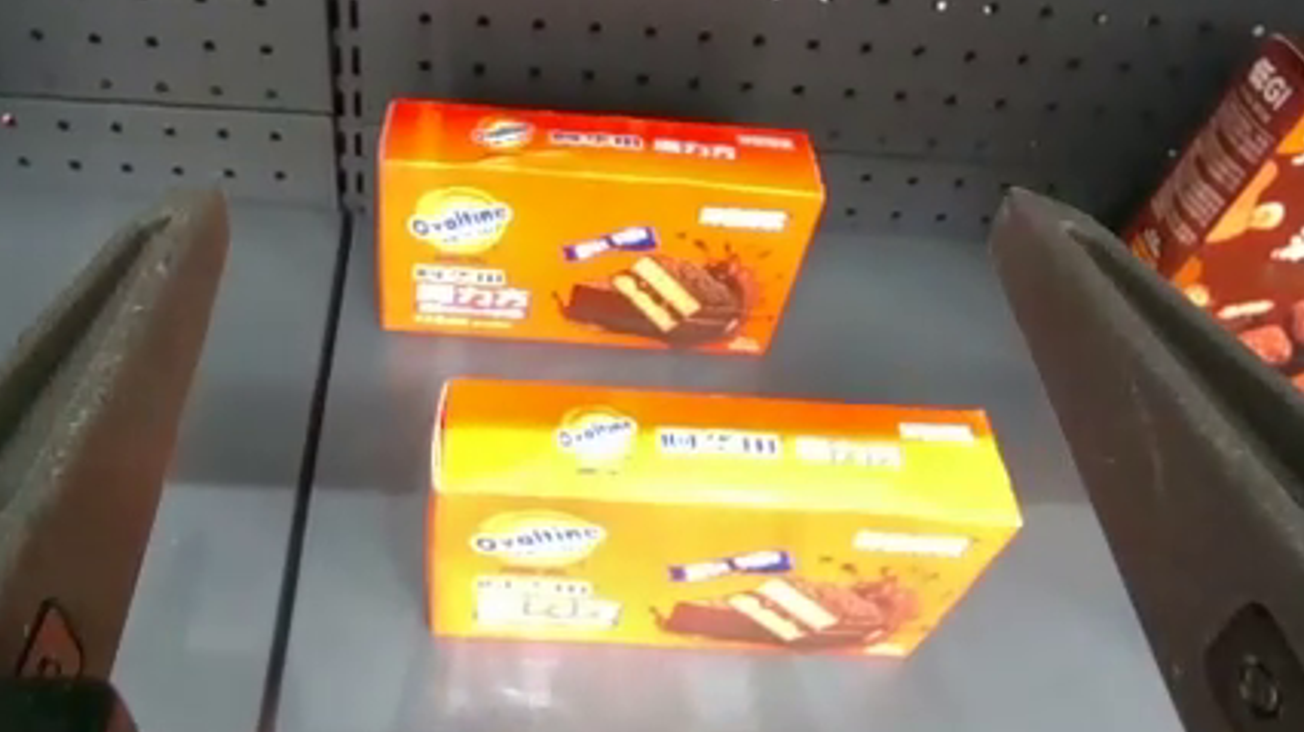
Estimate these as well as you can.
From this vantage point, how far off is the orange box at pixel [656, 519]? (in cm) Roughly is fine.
Approximately 30 cm.

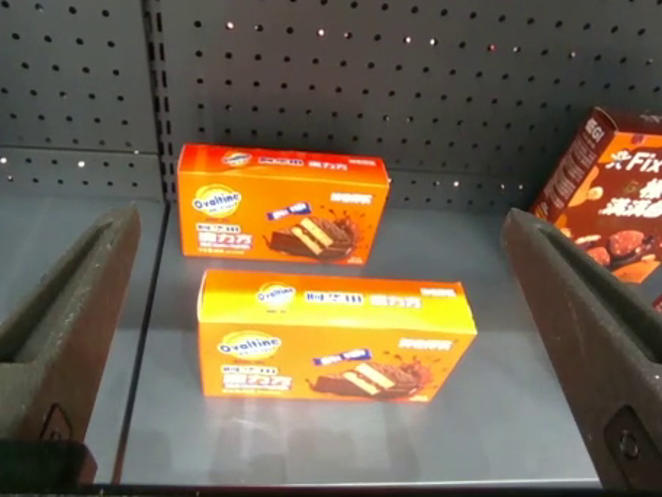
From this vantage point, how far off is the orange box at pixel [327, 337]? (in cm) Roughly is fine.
Approximately 31 cm.

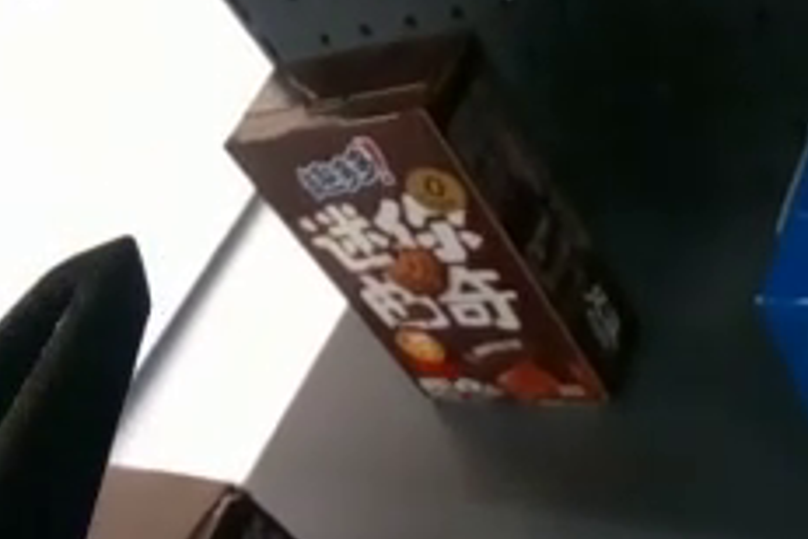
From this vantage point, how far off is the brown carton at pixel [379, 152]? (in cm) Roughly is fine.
Approximately 37 cm.

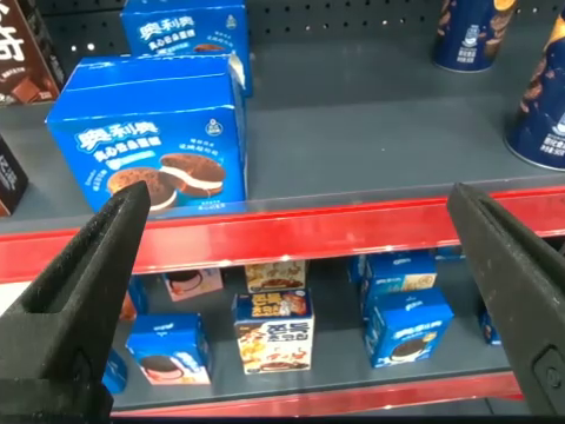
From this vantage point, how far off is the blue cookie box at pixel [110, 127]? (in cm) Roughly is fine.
Approximately 22 cm.

